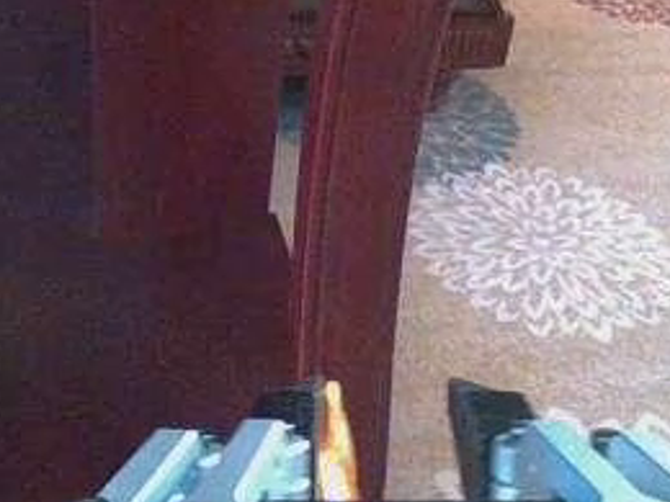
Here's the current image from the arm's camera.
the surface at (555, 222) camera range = 125.1cm.
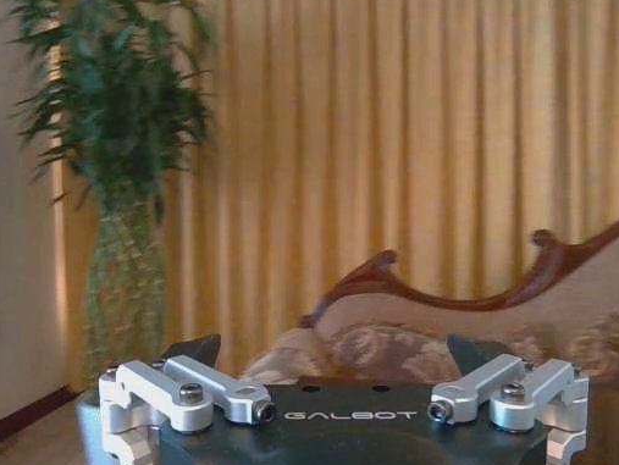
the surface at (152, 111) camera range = 177.9cm.
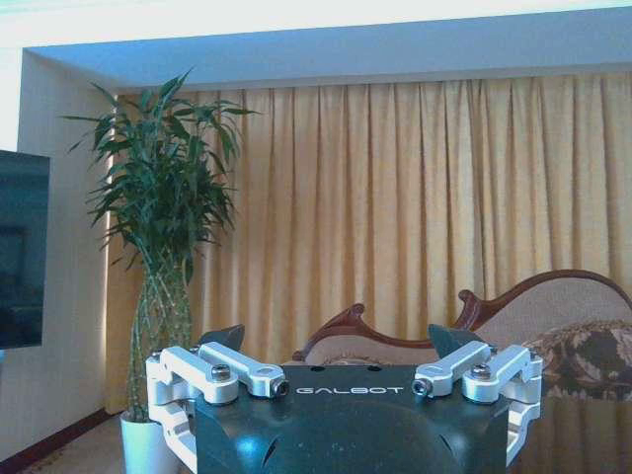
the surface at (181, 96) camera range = 271.5cm.
